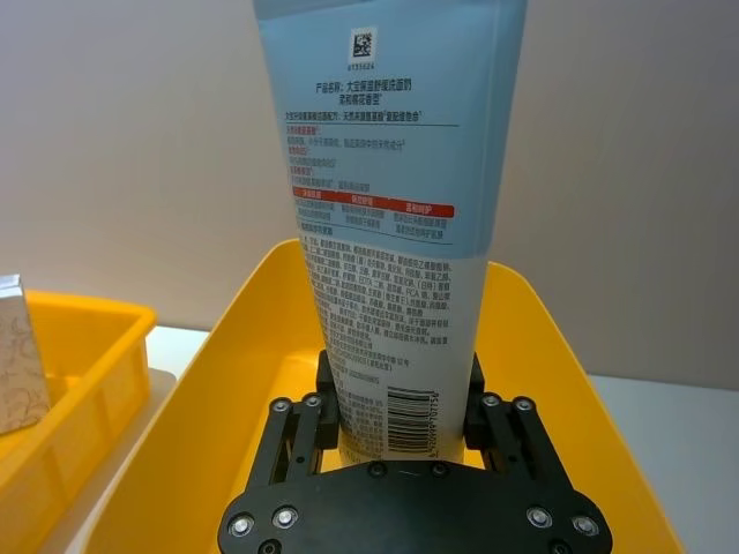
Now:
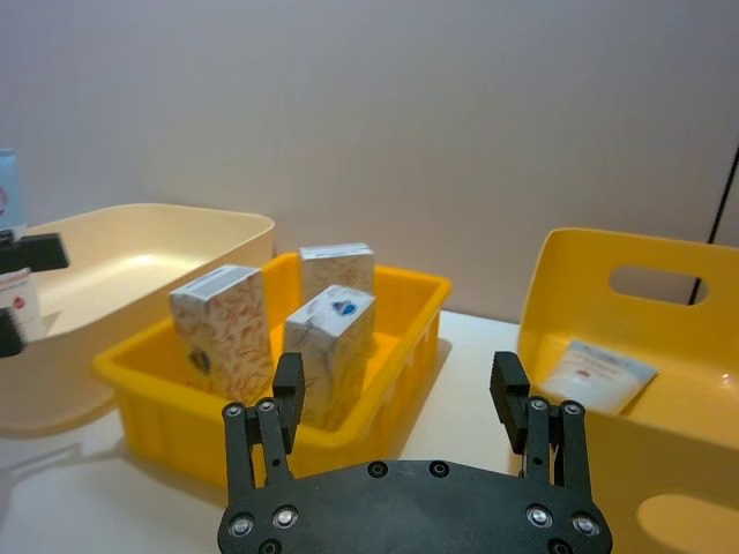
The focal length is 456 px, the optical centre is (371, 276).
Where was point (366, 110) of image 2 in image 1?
[33, 80]
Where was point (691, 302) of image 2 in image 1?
hidden
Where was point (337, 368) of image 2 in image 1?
out of view
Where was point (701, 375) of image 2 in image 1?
hidden
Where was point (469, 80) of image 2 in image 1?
[166, 53]
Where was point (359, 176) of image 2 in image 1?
[43, 169]
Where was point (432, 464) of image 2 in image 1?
on the gripper
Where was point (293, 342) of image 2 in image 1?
out of view
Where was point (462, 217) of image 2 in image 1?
[186, 223]
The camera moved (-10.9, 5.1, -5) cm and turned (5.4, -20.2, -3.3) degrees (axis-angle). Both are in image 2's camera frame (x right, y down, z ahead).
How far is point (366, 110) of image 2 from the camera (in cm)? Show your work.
In image 1: (33, 80)
Lens distortion: small
Without the rotation = (33, 80) rotated by (-5.4, 20.2, 3.3) degrees = (252, 144)
Disparity in x = 252 - 366 = -114 px
Pixels from centre = 252 - 371 = -119 px
Depth = (focal length * move right - pixels from centre * move ahead) / disparity = (456 * (-10.9) - (-119) * (-5)) / (-114) = (-4970.4 - 595) / (-114) = -5565.4 / (-114) = 48.8 cm
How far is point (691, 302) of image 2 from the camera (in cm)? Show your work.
In image 1: hidden, so can't triangulate
Estimated depth ≈ 42.9 cm
